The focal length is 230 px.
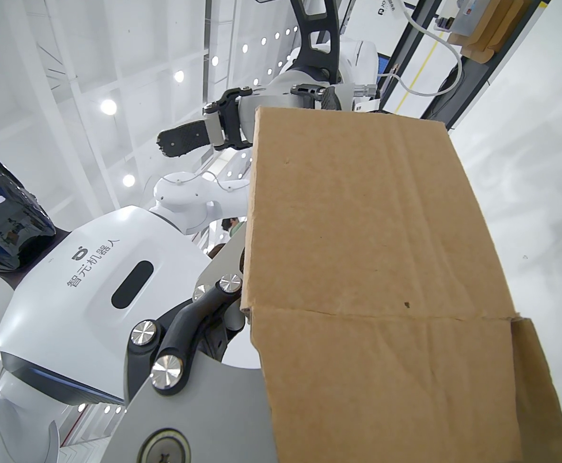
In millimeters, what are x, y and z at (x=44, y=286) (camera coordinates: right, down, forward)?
(-286, 69, 249)

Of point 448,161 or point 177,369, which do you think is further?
point 448,161

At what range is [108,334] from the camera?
25.6 cm

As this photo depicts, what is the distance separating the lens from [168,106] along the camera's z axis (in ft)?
12.005

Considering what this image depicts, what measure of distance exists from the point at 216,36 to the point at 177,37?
2.536 feet

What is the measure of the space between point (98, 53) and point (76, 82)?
0.510 meters

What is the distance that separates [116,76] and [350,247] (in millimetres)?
4174

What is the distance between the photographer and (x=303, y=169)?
0.073m

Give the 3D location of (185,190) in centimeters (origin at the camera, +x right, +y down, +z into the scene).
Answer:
(-20.3, -8.5, 46.0)

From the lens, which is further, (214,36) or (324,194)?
(214,36)

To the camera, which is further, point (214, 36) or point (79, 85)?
point (214, 36)

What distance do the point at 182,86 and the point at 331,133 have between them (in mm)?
4818

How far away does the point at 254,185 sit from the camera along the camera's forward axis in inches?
2.67

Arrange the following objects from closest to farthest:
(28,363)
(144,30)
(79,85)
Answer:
(28,363), (79,85), (144,30)

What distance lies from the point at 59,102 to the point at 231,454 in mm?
3906

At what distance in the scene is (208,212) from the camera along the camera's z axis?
0.490 metres

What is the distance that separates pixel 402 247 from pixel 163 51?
465.7cm

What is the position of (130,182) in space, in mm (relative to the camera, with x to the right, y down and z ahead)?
(-2597, -832, 3658)

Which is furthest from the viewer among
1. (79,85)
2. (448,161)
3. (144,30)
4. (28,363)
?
(144,30)

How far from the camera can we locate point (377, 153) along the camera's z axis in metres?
0.081

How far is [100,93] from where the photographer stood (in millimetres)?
2682

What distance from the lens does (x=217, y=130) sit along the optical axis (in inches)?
6.76

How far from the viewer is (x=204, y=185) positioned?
1.557 feet
